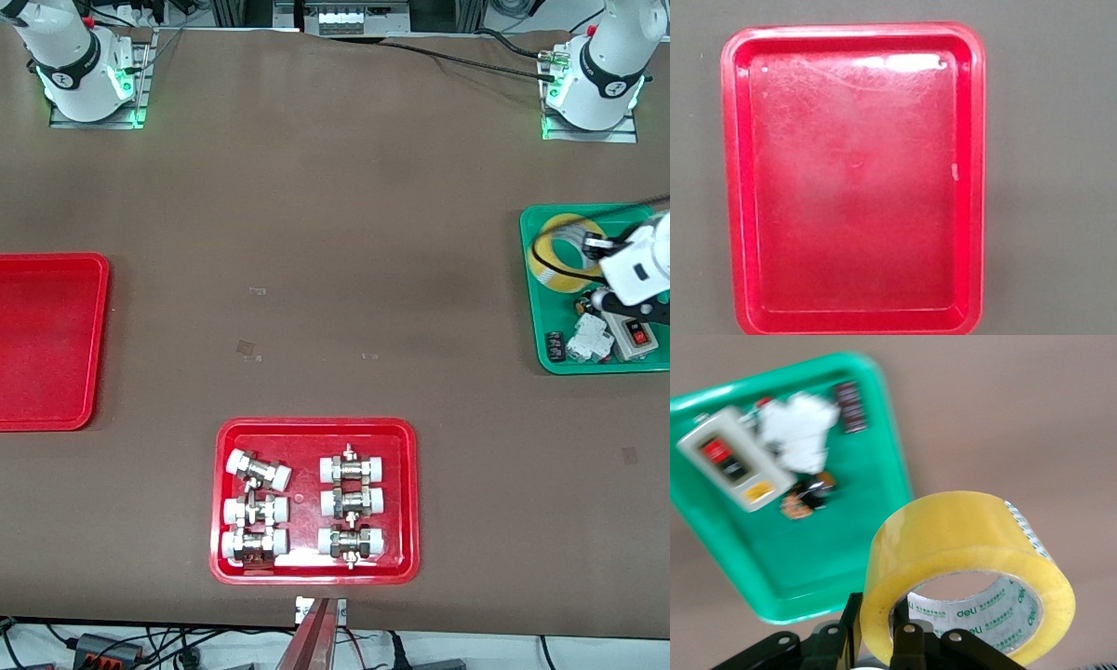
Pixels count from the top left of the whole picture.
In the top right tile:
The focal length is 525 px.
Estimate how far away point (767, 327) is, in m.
0.572
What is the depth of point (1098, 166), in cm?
56.5
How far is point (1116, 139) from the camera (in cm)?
56.1
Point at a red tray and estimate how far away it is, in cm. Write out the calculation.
Location: (854, 184)
Edges: (728, 185), (984, 180)
Span in pixels = √((984 - 728)² + (185 - 180)²) = 256 px
True span ≈ 26.9 cm
Distance from the camera = focal length · true span / span in pixels = 525 · 26.9 / 256 = 55.2 cm
